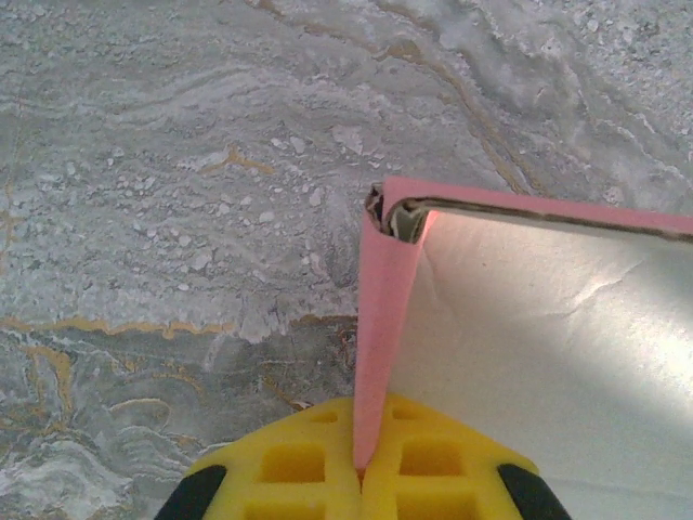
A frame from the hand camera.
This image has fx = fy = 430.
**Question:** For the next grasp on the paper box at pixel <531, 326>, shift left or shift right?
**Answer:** Right, judging by the image.

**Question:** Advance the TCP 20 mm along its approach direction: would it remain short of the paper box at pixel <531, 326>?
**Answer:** Yep

